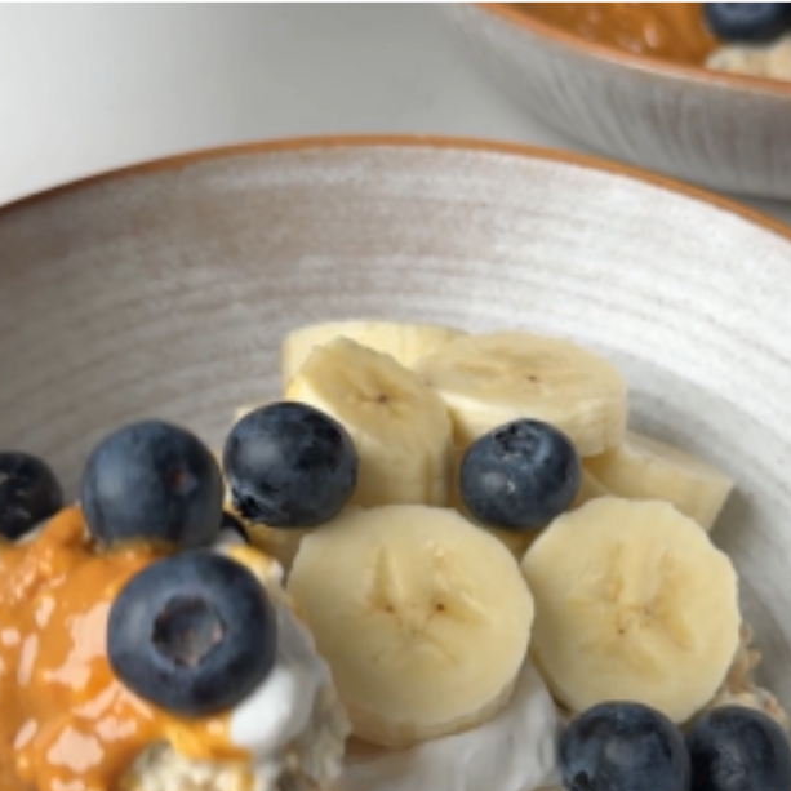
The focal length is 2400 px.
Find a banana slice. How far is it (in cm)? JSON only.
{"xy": [414, 620], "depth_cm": 30.8}
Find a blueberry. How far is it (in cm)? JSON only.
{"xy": [192, 634], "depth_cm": 25.8}
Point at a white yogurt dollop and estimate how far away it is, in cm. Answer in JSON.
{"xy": [456, 772], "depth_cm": 30.0}
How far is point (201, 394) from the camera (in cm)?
36.4
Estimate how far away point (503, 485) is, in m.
0.316
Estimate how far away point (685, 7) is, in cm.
42.6
